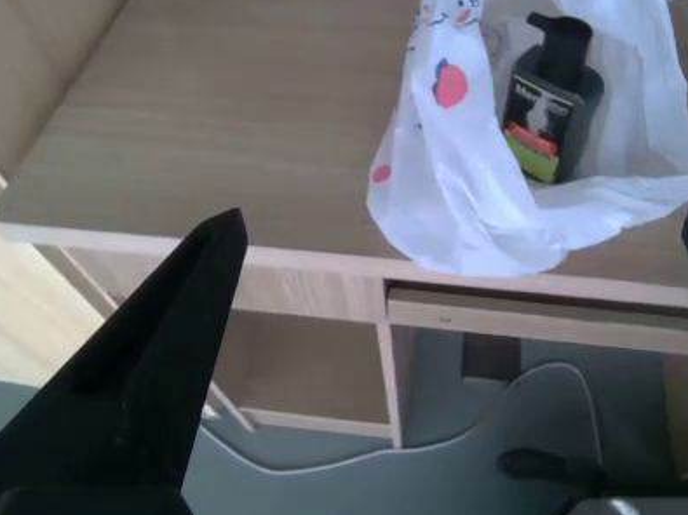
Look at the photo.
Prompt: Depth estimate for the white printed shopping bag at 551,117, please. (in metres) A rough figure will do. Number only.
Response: 0.41

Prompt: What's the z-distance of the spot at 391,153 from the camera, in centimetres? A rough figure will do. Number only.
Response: 45

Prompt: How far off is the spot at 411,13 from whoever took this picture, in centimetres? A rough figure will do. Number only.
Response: 61

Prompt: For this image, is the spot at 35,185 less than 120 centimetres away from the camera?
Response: Yes

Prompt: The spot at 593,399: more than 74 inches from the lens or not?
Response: No

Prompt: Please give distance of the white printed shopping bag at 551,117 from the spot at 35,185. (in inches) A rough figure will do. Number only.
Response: 17

